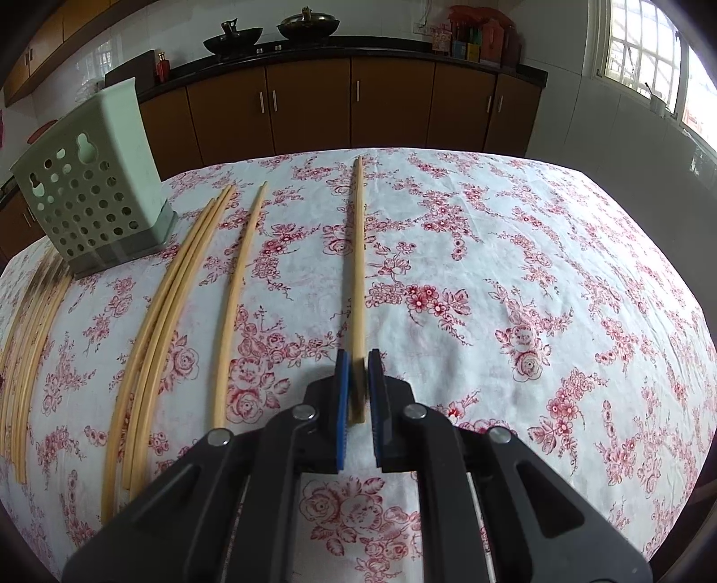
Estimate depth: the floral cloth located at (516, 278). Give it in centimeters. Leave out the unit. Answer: 17.0
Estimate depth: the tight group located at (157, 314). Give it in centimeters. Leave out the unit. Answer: 14.3
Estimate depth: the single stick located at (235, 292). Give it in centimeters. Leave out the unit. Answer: 15.4
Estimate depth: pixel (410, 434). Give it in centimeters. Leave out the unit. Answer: 7.3
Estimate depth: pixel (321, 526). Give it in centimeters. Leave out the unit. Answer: 8.1
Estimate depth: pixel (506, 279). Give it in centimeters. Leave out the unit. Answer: 17.0
